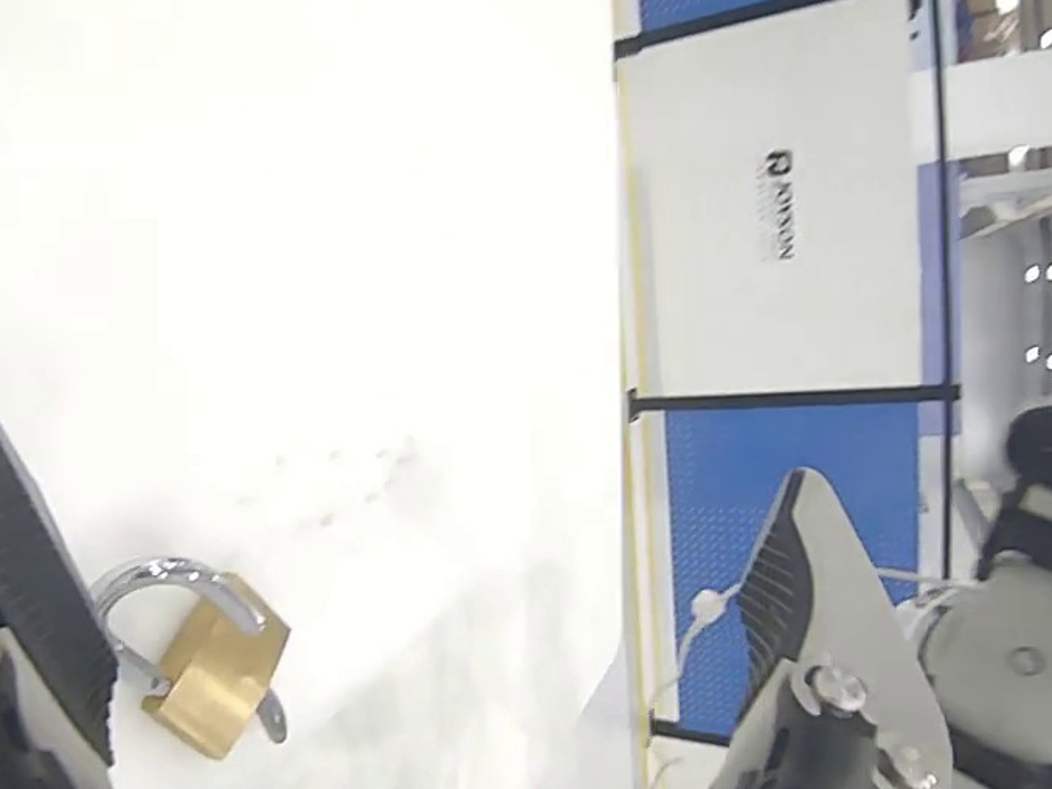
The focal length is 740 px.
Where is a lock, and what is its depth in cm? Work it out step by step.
Location: (211, 678)
Edge pixels: (166, 559), (242, 730)
Size in pixels = sqrt((242 - 166)**2 + (730 - 559)**2) = 187 px
Physical size ~ 5.4 cm
Depth = focal length * physical size / size in pixels = 740 * 5.4 / 187 = 21.4 cm
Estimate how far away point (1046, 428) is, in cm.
19.6
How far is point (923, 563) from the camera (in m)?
2.85
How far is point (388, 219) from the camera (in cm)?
31.0
